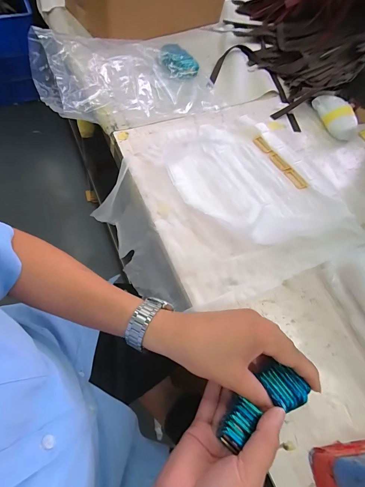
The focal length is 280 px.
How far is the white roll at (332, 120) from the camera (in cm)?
59.3
